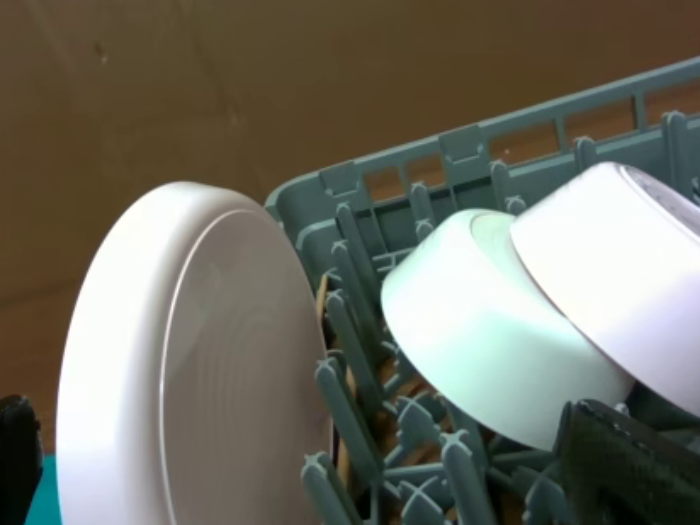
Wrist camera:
1. How far does the TCP still need to travel forward to reach the level of the plate @ (x=187, y=381)? Roughly is fine.
6 cm.
2. Is the plate @ (x=187, y=381) left or right of the gripper, and by how much? Roughly is fine.
Left 3 cm.
